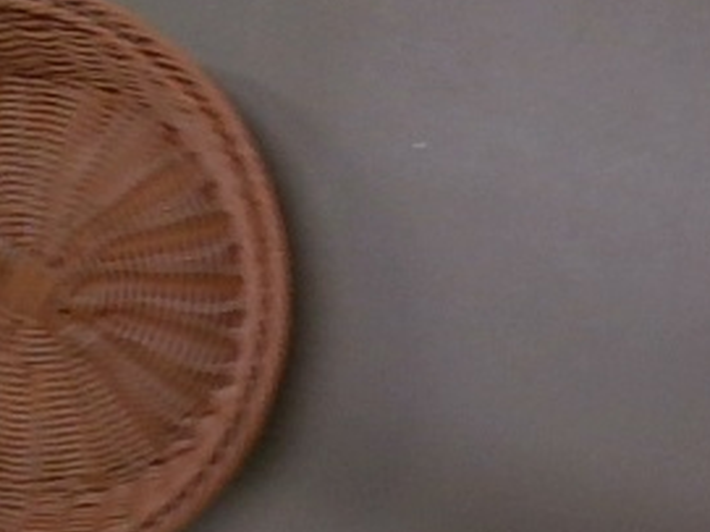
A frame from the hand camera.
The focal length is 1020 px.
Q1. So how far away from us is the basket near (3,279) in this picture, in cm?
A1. Somewhere near 57.4 cm.

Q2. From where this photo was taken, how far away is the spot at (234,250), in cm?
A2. 54.3 cm from the camera.

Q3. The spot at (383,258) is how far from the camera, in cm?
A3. I'd estimate 53.7 cm.

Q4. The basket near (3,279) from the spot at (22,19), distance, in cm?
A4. I get 13.2 cm.

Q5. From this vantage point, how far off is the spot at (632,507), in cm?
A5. 50.1 cm or so.

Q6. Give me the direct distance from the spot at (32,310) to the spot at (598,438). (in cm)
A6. Best guess: 30.3 cm.

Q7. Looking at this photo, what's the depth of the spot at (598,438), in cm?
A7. The depth is 50.6 cm.

